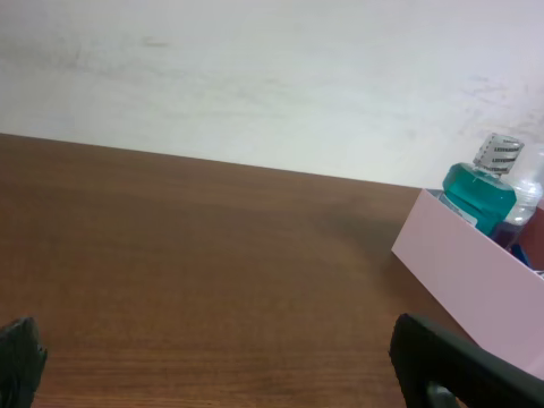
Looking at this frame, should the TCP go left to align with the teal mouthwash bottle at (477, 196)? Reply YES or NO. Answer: NO.
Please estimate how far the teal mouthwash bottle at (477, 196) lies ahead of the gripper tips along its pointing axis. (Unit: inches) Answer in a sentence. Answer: Only counting the approach direction, the teal mouthwash bottle at (477, 196) is forward of the fingertip plane by 10.8 in.
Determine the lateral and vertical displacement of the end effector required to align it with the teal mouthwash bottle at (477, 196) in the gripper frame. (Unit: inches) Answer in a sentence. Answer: The alignment correction needed for the teal mouthwash bottle at (477, 196) in gripper coordinates is 10.5 in to the right and 3.4 in down.
